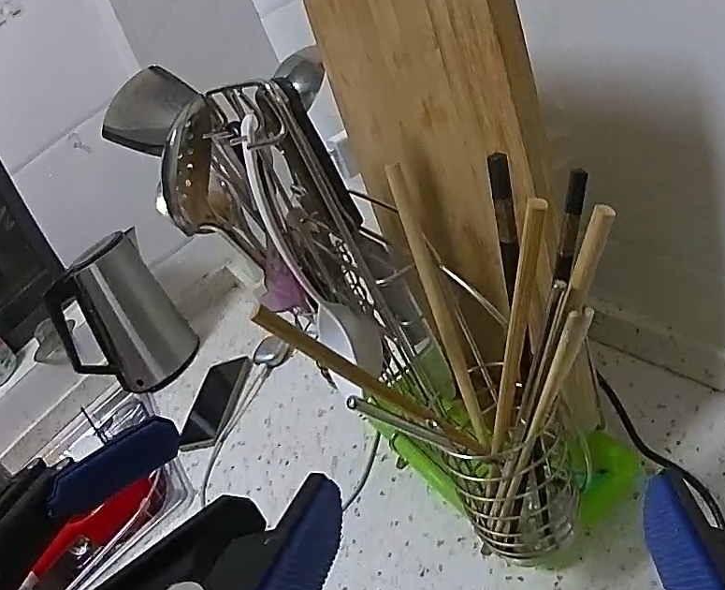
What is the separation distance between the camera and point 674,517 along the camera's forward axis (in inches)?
3.70

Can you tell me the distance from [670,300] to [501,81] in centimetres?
30.0

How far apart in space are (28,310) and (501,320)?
101.8cm

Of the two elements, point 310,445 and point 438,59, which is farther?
point 310,445

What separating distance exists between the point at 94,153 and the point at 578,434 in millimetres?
909

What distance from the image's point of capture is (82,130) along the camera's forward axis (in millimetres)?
903

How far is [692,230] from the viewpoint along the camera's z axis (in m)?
0.392

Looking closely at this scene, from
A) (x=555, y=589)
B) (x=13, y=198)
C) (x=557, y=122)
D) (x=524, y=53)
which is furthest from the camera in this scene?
(x=13, y=198)

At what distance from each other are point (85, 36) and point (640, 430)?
101.1 centimetres

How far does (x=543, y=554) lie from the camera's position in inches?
12.76

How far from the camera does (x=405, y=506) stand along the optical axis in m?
0.507

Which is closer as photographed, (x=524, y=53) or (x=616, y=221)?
(x=524, y=53)

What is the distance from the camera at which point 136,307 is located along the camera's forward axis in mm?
908

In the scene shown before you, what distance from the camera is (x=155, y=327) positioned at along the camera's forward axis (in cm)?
93.0

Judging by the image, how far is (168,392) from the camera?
2.954ft

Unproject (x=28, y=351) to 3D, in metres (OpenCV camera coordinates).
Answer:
(-0.674, 0.093, 1.007)

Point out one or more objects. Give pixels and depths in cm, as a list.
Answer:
- steel kettle (120, 315): 89.4 cm

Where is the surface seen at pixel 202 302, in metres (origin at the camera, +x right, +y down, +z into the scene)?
(-0.316, 0.010, 1.106)
